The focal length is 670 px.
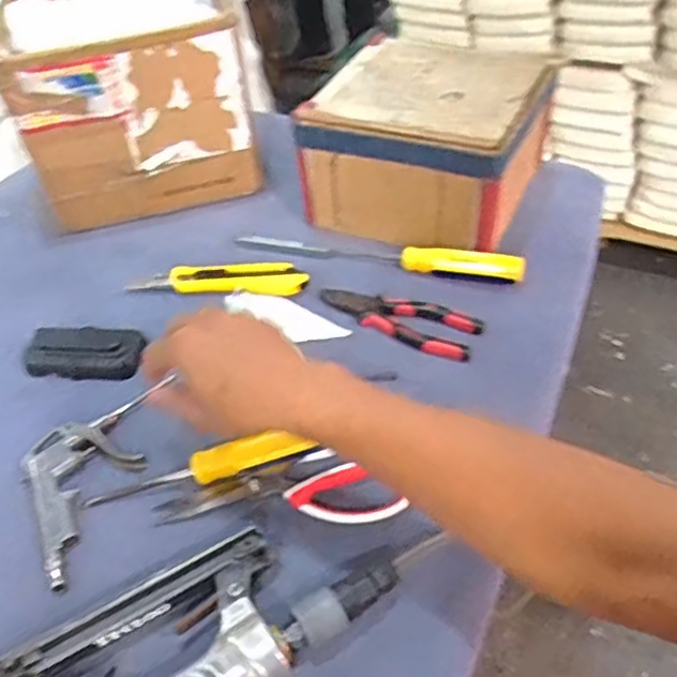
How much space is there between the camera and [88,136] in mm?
706

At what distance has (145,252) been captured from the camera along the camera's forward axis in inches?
29.09

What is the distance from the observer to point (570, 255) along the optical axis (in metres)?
0.668

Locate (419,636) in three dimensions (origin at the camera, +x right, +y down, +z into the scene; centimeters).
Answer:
(5.2, 19.2, 43.2)

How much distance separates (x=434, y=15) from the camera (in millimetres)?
1640

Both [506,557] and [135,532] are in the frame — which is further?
[135,532]

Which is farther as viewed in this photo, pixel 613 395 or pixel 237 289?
pixel 613 395

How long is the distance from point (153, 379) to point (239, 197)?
14.54 inches

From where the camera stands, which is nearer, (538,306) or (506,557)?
(506,557)

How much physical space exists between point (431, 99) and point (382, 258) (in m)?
0.167

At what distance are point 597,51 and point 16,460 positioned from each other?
56.88 inches

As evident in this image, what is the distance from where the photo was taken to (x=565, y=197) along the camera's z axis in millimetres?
745

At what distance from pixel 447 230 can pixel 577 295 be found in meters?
0.141

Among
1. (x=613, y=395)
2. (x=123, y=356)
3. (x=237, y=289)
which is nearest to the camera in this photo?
(x=123, y=356)

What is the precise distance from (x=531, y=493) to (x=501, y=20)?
153.8cm

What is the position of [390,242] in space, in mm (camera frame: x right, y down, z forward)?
(56, -103, 719)

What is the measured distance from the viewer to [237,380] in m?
0.417

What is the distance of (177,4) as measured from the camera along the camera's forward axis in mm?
753

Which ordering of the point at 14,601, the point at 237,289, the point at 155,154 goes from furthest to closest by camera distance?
the point at 155,154 > the point at 237,289 > the point at 14,601

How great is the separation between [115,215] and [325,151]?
0.262 meters

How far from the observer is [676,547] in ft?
1.061

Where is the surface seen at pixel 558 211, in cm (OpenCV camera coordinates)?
(23.9, -13.8, 72.9)

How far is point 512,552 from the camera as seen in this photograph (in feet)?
1.193
